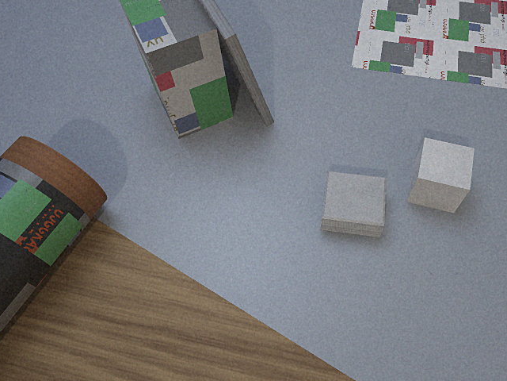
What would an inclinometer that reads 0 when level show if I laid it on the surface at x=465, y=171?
0°

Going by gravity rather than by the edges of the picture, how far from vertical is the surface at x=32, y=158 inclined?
83°

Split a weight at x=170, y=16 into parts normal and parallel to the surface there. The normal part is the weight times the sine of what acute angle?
90°

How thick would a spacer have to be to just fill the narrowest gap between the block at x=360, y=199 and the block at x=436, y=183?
1.5 cm

